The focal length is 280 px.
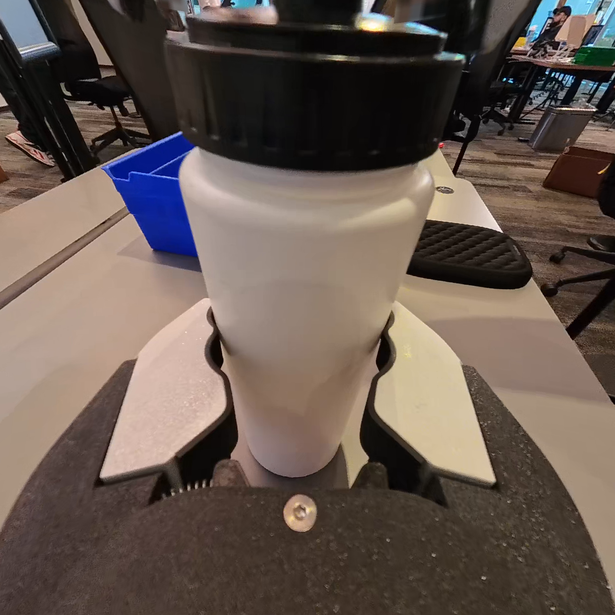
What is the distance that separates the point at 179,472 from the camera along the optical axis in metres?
0.060

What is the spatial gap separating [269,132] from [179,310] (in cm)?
27.6

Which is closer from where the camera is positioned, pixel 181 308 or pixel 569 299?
pixel 181 308

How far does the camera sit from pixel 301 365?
9.3 cm

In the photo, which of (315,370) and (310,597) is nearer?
(310,597)

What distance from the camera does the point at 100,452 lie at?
60 mm

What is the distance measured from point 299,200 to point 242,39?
2.6 cm

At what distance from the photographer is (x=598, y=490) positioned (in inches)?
7.42

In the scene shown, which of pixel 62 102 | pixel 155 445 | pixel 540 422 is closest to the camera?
pixel 155 445

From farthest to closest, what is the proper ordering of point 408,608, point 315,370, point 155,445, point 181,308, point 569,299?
point 569,299, point 181,308, point 315,370, point 155,445, point 408,608

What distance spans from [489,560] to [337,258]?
0.060 m

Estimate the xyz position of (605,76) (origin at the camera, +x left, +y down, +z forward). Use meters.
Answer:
(-3.331, -2.577, 3.282)

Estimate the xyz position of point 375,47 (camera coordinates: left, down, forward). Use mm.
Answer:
(-11, -41, 46)

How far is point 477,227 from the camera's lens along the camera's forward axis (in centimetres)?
41.6

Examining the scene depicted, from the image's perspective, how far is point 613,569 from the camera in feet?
0.520

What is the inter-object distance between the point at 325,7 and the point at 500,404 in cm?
9.6

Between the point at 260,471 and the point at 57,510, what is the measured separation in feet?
0.507

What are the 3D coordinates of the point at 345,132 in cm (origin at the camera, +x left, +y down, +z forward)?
(-0.6, -3.0, 5.0)

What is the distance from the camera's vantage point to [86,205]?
44.9 centimetres

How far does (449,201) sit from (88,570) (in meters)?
0.615

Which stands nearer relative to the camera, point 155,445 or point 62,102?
point 155,445

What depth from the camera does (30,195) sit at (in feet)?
6.711

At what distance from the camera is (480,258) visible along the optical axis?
357 millimetres
